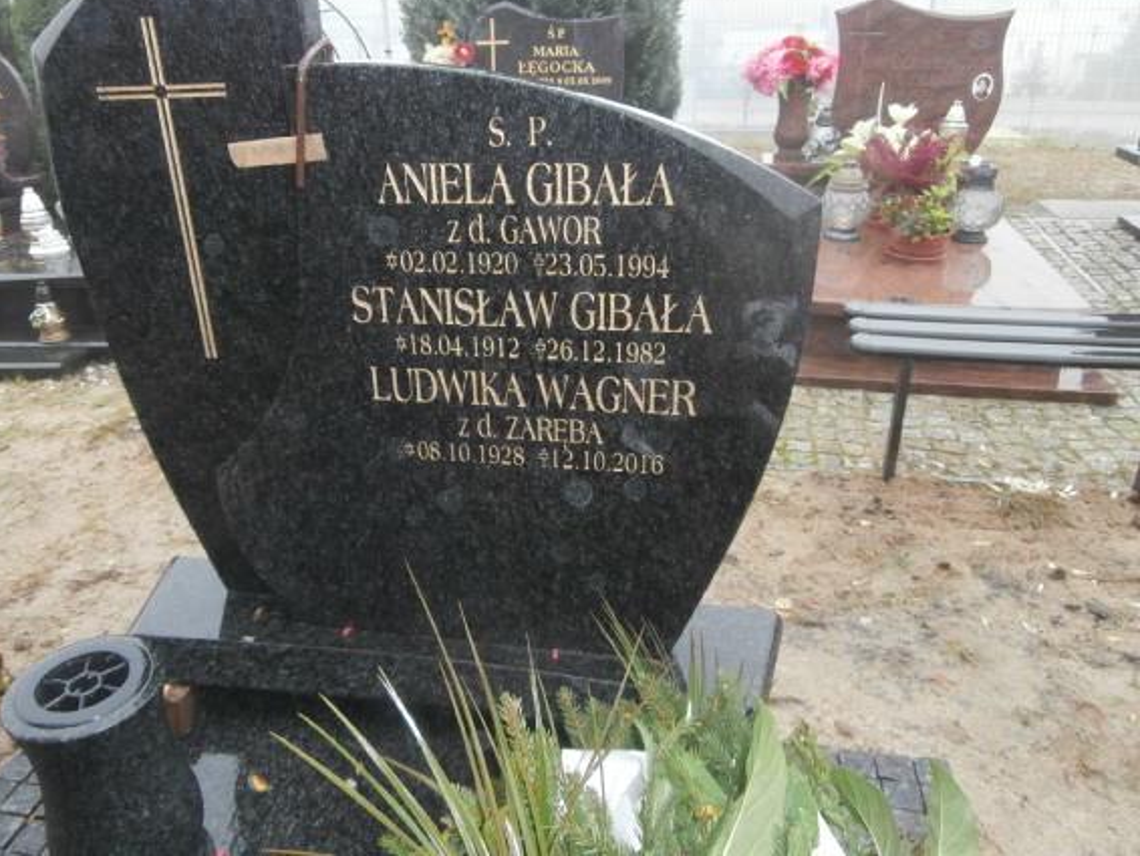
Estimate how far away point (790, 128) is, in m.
4.145
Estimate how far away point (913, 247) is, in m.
3.325
